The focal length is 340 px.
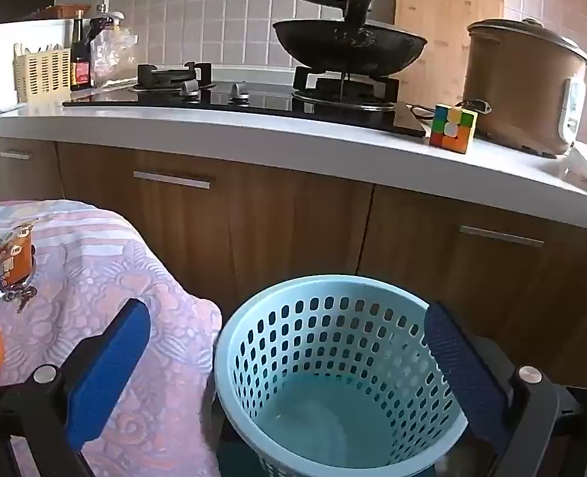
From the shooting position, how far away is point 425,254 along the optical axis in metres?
0.459

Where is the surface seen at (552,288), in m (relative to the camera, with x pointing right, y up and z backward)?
(0.425, -0.092, -0.430)

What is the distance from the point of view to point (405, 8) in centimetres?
70.5

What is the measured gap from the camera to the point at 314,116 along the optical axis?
1.551 ft

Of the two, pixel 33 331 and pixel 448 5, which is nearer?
pixel 33 331

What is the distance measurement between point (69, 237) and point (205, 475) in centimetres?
31.0

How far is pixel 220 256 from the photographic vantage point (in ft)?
1.806

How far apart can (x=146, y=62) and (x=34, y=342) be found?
107.2 centimetres

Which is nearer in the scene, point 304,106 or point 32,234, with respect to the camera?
point 32,234

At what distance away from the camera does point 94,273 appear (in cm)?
30.6

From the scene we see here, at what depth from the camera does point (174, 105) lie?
51.2 centimetres

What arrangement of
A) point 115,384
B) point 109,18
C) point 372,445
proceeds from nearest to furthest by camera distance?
1. point 115,384
2. point 372,445
3. point 109,18

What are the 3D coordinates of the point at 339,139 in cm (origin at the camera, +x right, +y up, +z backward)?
(5.6, 11.9, -39.4)

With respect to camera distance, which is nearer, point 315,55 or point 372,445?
point 372,445

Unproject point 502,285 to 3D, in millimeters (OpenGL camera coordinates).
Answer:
(326, -80, -453)

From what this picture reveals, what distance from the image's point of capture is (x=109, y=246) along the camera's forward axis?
0.347 m

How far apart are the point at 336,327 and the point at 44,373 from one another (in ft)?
1.382

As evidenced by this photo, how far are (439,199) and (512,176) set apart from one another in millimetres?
106

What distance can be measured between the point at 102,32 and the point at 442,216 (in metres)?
1.112

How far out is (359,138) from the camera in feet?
1.320

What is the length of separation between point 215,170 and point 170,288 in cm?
20.9

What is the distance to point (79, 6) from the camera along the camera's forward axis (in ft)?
2.585

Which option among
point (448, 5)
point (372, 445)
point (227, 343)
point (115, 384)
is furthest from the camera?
point (448, 5)
